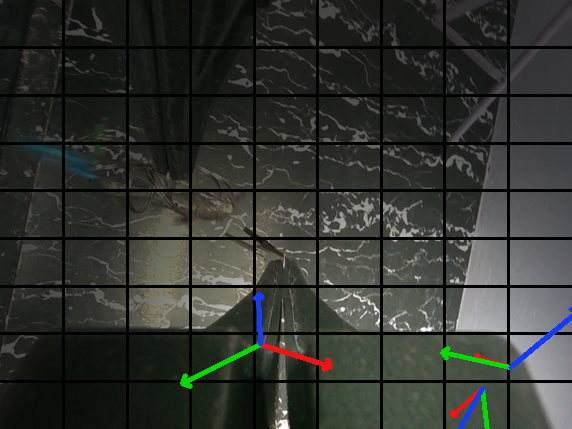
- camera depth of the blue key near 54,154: 36.1 centimetres
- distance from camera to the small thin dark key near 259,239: 47.4 centimetres
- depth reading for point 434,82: 59.7 centimetres
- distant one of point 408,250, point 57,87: point 408,250
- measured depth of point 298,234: 50.0 centimetres
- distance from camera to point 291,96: 47.8 centimetres
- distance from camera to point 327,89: 50.2 centimetres
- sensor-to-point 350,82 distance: 51.9 centimetres
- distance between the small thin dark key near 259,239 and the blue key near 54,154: 25.4 centimetres
